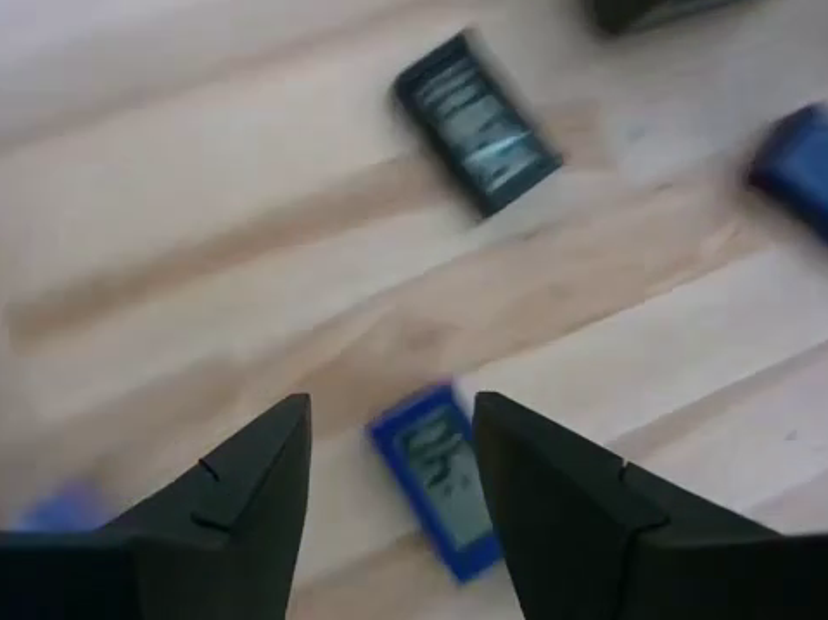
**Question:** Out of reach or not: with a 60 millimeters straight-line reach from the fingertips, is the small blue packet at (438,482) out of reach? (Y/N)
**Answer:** Y

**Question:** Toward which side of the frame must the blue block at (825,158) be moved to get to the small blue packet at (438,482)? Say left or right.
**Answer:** left

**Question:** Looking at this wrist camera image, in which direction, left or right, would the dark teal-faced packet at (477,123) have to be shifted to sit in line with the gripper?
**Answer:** left

